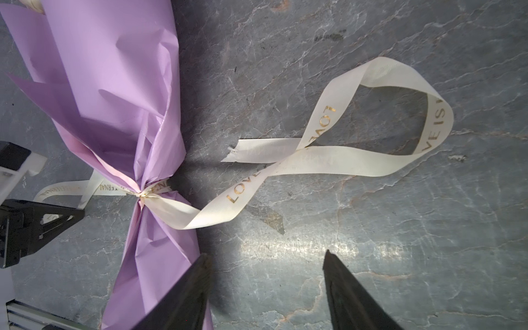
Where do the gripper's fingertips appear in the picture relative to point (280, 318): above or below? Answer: In the picture, the gripper's fingertips are above point (280, 318).
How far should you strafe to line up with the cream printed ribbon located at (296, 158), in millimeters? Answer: Probably 32 millimeters to the right.
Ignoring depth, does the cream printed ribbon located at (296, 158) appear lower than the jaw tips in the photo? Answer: No.
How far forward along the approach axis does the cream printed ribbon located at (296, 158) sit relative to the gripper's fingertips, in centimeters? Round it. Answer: 11 centimeters from the fingertips.
